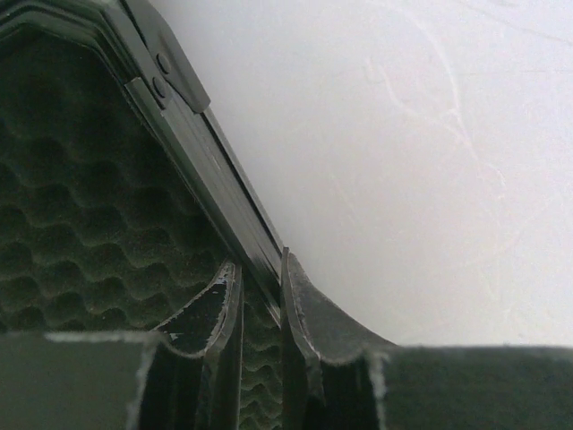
Which of the two, the spot at pixel (529, 279) or the spot at pixel (35, 102), is further from the camera?
the spot at pixel (529, 279)
In this picture, how far from the camera is the spot at pixel (464, 35)?
approx. 231 mm
Could you tell me how far apart the spot at pixel (125, 324) and the spot at pixel (566, 22) really are?
approx. 266 mm
Find the distance between the spot at pixel (363, 320) and the camera.
approx. 308 mm
